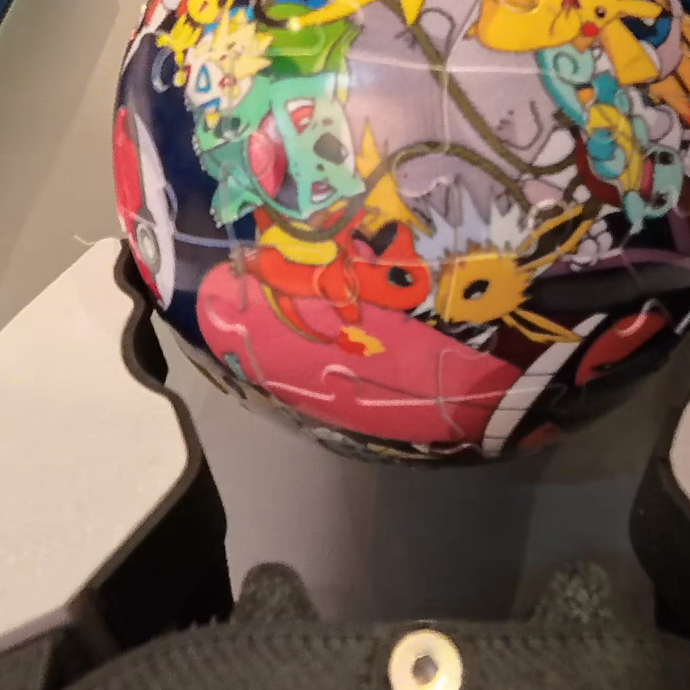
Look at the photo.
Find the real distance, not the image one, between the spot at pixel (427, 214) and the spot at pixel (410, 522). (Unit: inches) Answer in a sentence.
The distance separating the spot at pixel (427, 214) and the spot at pixel (410, 522) is roughly 4.9 in.
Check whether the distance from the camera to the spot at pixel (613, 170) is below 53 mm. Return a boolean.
False
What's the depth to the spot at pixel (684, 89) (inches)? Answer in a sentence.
From the viewpoint of this photo, the spot at pixel (684, 89) is 2.8 in away.
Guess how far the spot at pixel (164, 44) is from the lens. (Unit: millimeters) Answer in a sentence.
The camera is separated from the spot at pixel (164, 44) by 84 mm.
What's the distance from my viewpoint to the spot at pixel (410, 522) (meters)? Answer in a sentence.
The camera is separated from the spot at pixel (410, 522) by 0.177 m.
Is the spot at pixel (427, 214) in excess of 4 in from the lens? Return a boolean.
False
